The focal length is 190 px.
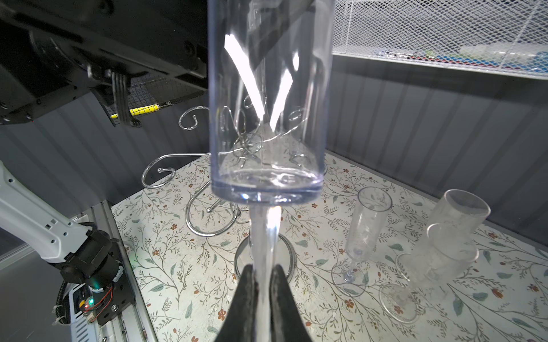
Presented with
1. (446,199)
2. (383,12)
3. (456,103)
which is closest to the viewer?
(446,199)

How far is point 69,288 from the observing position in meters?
0.467

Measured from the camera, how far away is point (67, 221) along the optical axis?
1.215ft

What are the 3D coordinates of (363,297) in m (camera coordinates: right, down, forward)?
(0.208, 0.255, 0.399)

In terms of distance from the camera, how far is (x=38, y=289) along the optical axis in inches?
18.45

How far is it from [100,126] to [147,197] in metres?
0.254

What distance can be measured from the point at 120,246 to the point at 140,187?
0.879 feet

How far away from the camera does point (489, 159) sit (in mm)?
458

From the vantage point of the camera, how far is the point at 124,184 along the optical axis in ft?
2.340

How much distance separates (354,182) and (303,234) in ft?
0.854

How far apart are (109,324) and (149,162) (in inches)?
19.13

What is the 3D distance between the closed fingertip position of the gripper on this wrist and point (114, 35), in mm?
117

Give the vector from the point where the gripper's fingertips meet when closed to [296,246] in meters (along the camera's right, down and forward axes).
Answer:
(0.086, 0.143, 0.400)

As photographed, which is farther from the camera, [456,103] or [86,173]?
[86,173]

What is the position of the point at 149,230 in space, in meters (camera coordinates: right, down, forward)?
(-0.340, 0.180, 0.574)

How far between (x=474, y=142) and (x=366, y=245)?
408mm

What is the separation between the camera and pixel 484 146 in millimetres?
455

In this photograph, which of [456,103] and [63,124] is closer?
[456,103]

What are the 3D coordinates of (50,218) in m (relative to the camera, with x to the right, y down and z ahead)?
(-0.384, 0.088, 0.344)

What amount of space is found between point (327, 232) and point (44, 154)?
81.3 cm

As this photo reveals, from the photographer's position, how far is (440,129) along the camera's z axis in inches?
19.73

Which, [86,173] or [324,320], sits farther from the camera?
[86,173]

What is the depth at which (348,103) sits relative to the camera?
652 millimetres

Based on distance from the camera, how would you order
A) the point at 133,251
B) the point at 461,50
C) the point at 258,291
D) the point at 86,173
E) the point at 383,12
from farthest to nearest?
the point at 86,173
the point at 133,251
the point at 383,12
the point at 461,50
the point at 258,291

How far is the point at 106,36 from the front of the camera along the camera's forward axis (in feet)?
0.243

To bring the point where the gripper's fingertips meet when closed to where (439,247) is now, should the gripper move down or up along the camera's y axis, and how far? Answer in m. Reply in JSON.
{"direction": "down", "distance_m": 0.056}

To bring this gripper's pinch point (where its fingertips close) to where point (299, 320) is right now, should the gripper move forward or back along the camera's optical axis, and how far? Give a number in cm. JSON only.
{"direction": "back", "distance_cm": 3.1}
